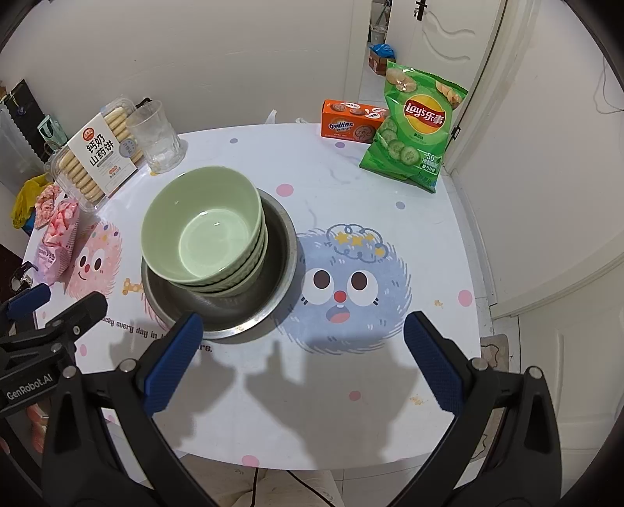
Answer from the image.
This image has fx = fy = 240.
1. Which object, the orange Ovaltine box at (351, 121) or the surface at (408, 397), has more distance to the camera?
The orange Ovaltine box at (351, 121)
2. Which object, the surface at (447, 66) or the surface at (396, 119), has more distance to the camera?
The surface at (447, 66)
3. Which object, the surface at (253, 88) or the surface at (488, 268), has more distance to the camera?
The surface at (488, 268)
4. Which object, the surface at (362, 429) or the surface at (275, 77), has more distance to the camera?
The surface at (275, 77)
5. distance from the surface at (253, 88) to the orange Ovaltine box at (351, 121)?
71.4 cm
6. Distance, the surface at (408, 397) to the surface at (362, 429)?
6.5 cm
